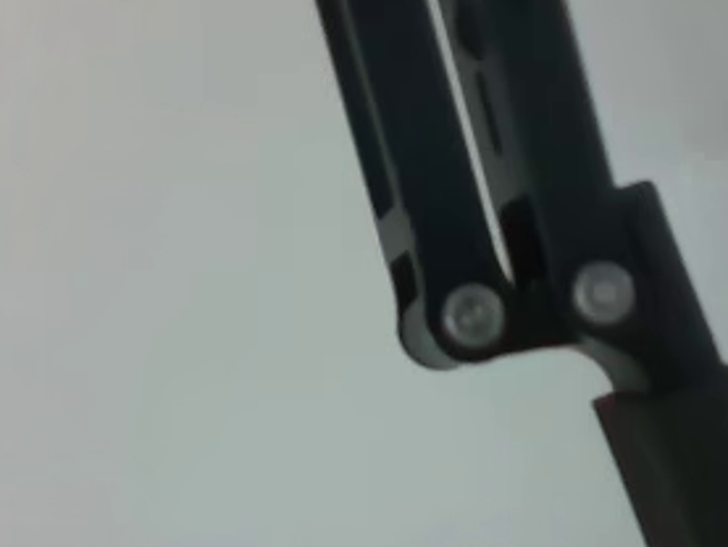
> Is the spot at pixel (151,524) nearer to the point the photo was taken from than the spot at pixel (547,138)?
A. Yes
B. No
B
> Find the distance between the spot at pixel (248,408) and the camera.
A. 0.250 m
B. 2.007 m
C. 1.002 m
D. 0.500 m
A
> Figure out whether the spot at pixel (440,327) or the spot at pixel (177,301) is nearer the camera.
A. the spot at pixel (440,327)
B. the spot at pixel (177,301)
A
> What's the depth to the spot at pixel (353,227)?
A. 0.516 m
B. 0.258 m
B
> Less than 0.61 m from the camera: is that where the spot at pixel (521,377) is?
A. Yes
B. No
A
